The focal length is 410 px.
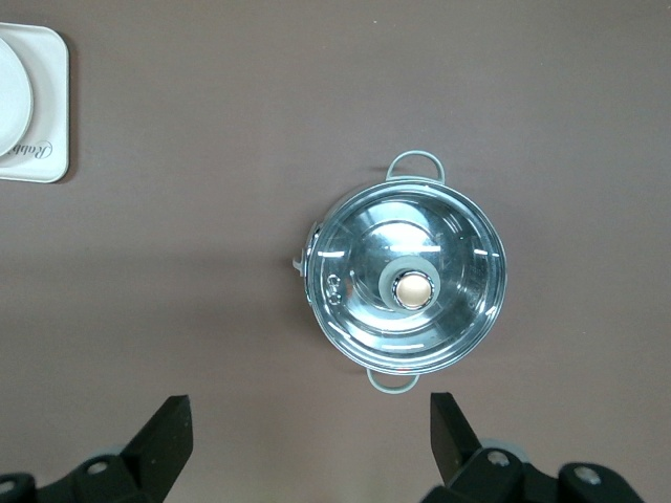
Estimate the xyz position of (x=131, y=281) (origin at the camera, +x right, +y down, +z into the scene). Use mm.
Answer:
(-323, 44, 632)

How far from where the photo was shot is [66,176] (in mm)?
611

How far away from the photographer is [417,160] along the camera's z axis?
602mm

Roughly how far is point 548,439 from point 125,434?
2.283 feet

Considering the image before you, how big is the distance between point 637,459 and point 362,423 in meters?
0.455

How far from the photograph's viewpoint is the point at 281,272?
24.68 inches

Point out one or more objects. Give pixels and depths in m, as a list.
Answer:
- tray (47, 115): 0.594 m

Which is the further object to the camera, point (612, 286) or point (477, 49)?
point (612, 286)

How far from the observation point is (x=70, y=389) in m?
0.657

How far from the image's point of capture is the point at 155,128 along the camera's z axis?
600 millimetres

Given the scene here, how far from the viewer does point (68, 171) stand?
2.001 ft

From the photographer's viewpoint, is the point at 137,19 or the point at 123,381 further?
the point at 123,381

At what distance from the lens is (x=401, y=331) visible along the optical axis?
0.562 meters

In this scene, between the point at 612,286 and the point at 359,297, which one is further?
the point at 612,286

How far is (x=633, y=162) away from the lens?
59.6 centimetres

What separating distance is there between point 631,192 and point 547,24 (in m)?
0.275

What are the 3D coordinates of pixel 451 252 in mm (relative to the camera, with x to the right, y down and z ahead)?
(158, -2, 566)

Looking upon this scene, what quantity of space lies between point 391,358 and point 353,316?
0.238 ft
